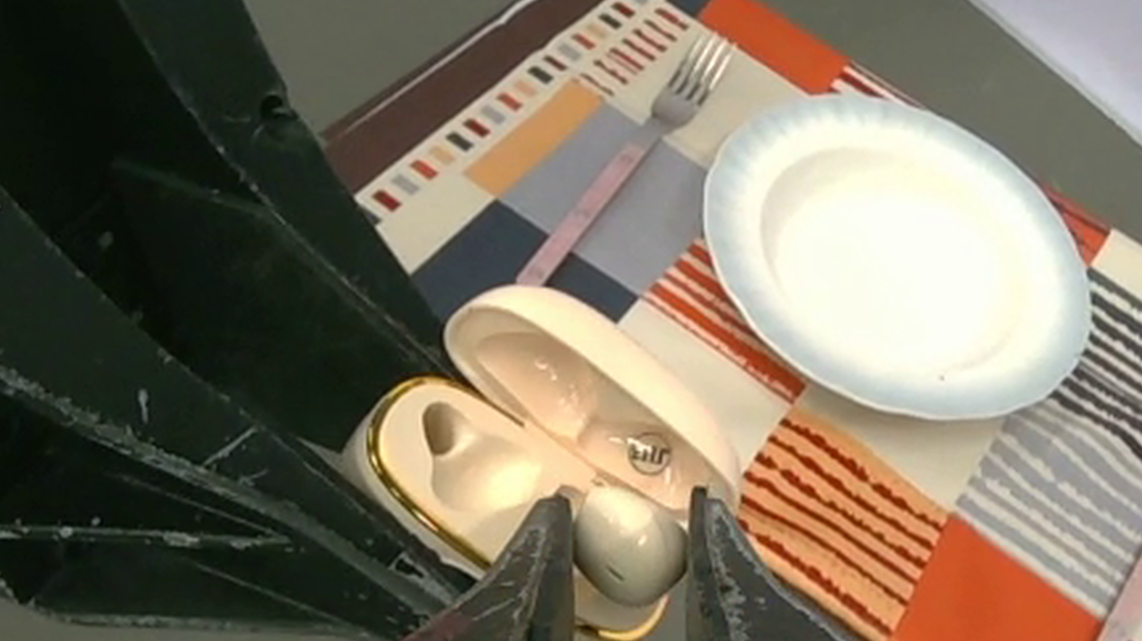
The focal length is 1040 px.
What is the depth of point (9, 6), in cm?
13.3
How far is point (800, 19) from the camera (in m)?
0.667
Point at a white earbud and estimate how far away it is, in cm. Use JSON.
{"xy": [629, 547], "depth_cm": 14.7}
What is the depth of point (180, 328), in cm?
17.9
